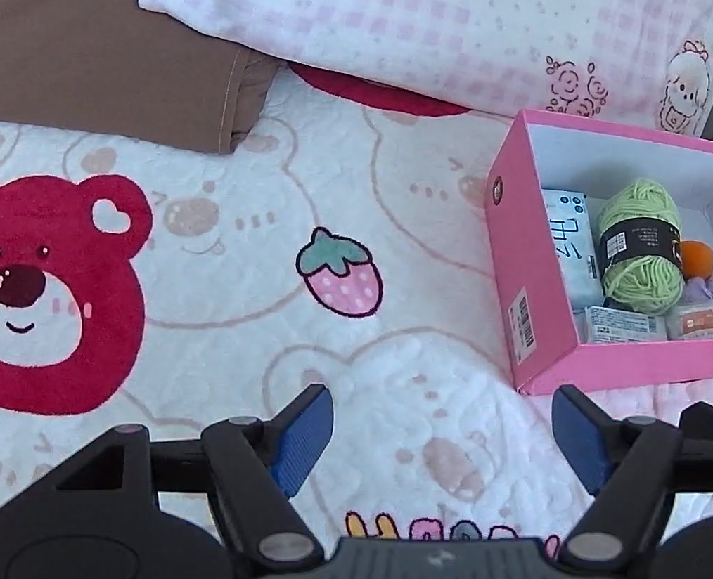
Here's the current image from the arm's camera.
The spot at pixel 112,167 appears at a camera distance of 17.2in.
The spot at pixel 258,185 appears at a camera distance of 17.7in.
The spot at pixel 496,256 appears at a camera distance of 17.4in.
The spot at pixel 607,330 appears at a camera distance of 15.8in.
